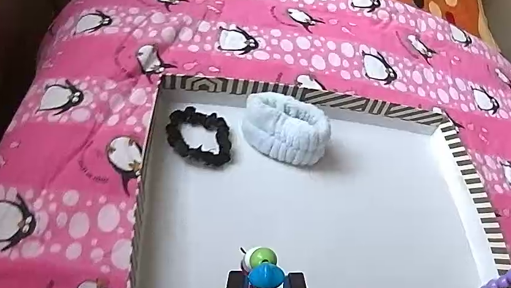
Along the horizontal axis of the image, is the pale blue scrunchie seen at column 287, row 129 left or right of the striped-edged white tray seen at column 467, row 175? Left.
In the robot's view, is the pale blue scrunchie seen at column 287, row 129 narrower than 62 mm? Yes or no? No.
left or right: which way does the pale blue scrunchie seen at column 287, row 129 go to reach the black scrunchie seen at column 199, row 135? Left.
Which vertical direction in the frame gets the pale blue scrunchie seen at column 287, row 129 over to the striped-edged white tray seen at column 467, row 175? Down.
